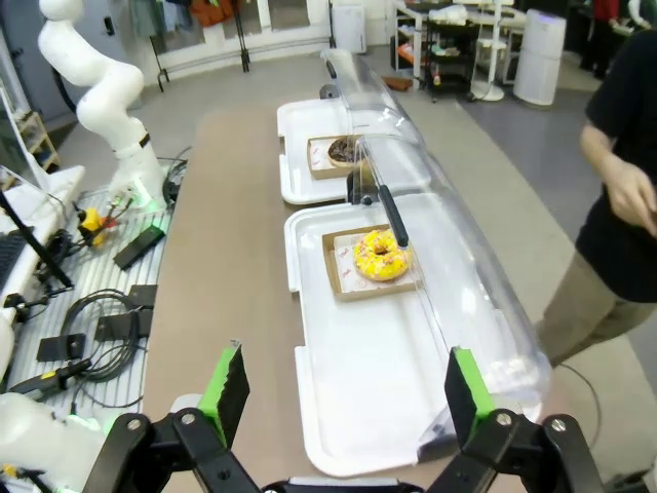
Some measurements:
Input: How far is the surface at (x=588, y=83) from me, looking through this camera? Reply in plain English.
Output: Relative to the camera, the surface at (x=588, y=83) sits at a depth of 330.6 centimeters.
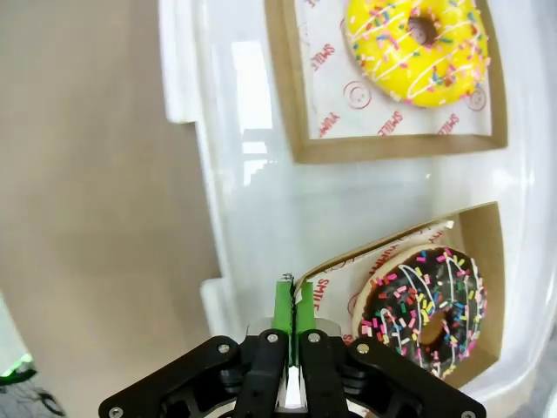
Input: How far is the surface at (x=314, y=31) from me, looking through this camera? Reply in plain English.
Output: Relative to the camera, the surface at (x=314, y=31) sits at a depth of 17.3 centimeters.
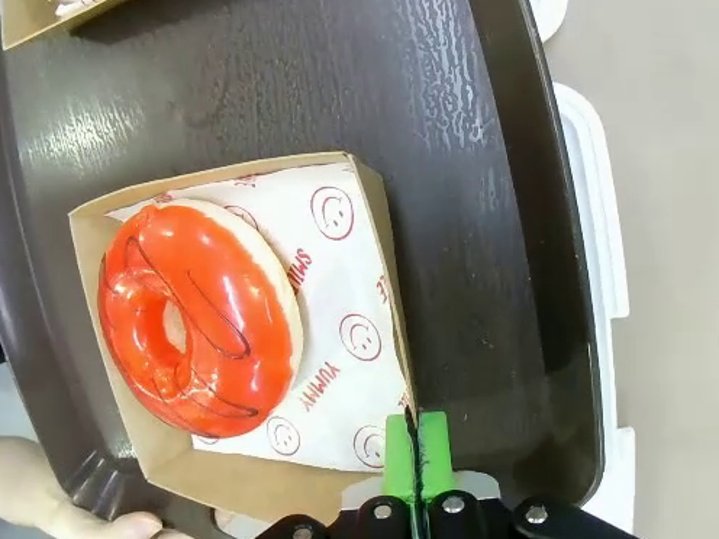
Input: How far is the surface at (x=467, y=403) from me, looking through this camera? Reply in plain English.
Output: Relative to the camera, the surface at (x=467, y=403) sits at a depth of 19.8 centimeters.
